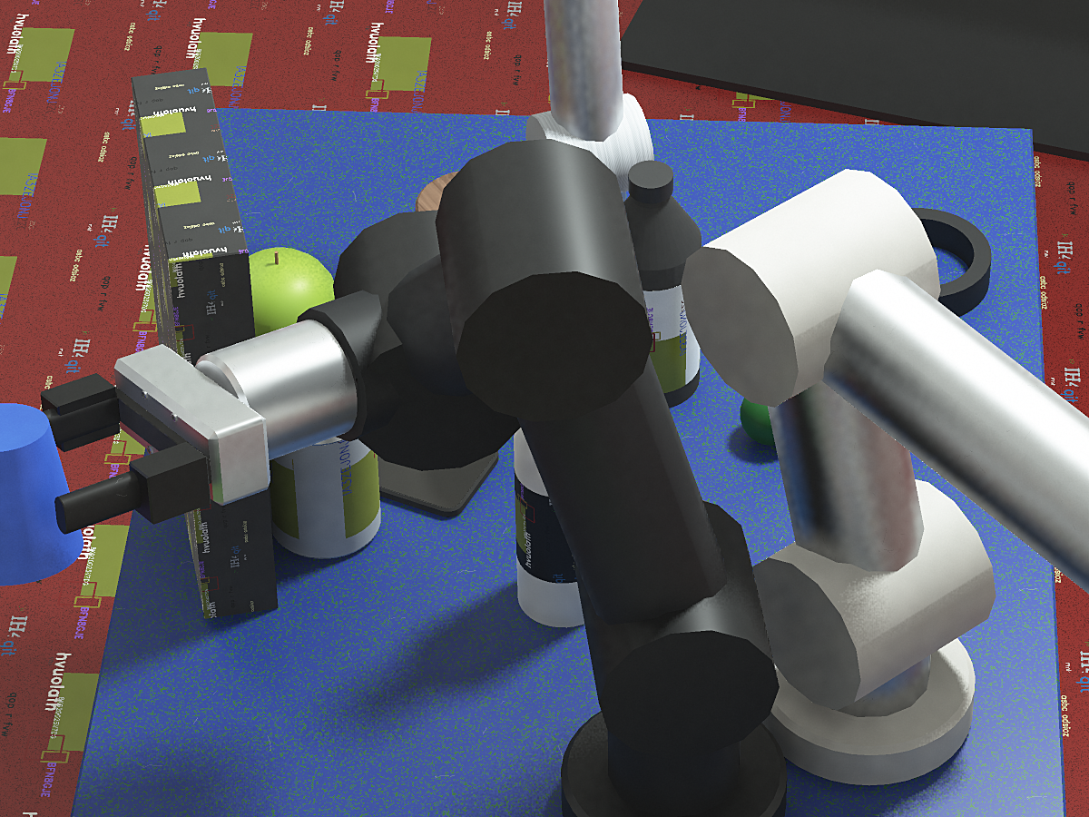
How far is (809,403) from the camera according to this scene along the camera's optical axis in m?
2.325

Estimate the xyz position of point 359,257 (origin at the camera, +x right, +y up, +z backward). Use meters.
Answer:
(-0.109, 0.089, -2.331)

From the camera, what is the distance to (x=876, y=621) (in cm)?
236.8

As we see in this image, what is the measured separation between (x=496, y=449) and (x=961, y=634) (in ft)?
1.074

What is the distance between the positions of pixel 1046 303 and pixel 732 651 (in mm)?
1532

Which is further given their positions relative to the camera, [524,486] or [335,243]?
[335,243]

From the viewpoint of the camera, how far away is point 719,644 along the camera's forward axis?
2267mm

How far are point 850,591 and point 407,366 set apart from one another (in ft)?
1.021

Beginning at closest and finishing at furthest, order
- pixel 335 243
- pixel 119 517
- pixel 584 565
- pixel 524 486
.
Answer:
pixel 584 565, pixel 524 486, pixel 335 243, pixel 119 517

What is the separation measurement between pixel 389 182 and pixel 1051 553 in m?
0.824

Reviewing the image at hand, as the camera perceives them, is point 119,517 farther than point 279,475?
Yes

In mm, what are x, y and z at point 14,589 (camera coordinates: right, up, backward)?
(-466, -159, -3470)

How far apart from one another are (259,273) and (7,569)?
577mm

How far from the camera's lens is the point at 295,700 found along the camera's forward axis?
8.242 ft

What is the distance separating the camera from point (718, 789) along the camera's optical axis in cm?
238.3

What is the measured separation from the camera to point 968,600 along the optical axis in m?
2.409

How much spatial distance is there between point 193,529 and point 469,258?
1.622ft

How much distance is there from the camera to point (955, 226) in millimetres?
2821

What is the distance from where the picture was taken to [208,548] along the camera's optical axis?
252.7 centimetres

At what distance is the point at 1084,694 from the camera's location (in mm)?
3355

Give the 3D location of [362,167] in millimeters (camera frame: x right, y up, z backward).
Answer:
(-135, 178, -2921)

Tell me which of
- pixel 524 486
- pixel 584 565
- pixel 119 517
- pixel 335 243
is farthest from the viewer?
pixel 119 517

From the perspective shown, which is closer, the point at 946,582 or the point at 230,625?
the point at 946,582
